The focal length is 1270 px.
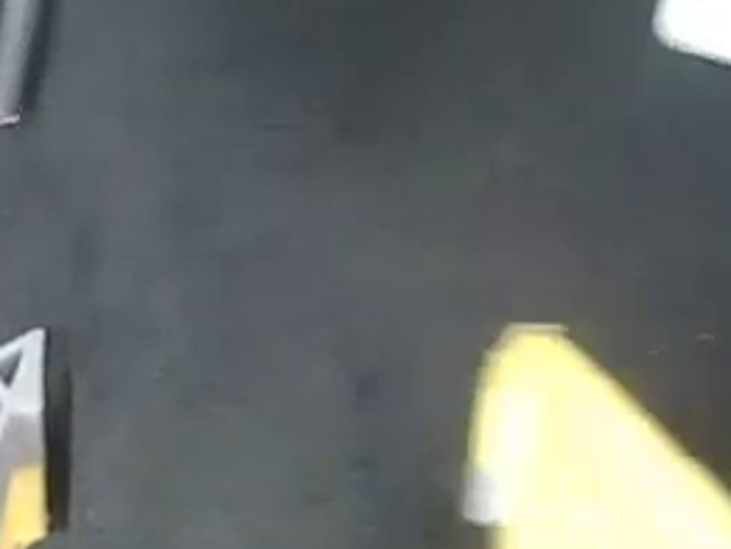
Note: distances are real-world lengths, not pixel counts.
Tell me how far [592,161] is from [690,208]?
0.046 feet

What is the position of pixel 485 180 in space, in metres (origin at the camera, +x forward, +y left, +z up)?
(0.173, -0.016, 0.012)

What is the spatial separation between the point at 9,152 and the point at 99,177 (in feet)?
0.04

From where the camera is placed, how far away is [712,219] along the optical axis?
6.97 inches

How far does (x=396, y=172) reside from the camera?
6.75 inches

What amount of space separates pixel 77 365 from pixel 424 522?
0.05m

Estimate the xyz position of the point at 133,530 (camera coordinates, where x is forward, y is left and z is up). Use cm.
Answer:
(18.2, 3.3, -3.7)

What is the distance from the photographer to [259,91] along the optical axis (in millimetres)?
167

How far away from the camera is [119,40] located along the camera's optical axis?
0.535 feet

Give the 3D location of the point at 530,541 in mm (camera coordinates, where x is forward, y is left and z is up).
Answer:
(99, -12, -19)

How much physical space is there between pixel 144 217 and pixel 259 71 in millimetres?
25

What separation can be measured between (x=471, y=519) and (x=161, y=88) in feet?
0.24

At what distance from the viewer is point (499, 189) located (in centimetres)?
17.3

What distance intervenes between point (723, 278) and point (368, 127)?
5.0cm

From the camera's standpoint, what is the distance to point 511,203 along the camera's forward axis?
0.571ft

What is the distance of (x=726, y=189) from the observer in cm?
17.6

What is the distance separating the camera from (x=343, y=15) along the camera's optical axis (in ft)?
0.54

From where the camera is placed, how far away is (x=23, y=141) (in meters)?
0.17
